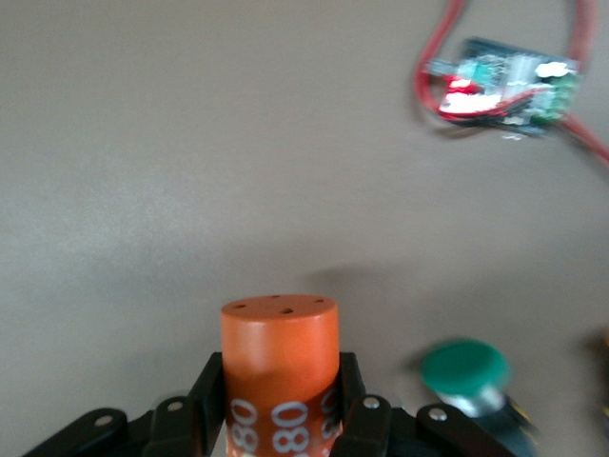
The green button measures 3.9 centimeters across.
The 3D distance between the green button at (460, 367) and the small circuit board at (510, 88) comes to 13.2 centimeters.
The distance between the camera and the small circuit board comes out to 16.8 centimeters.
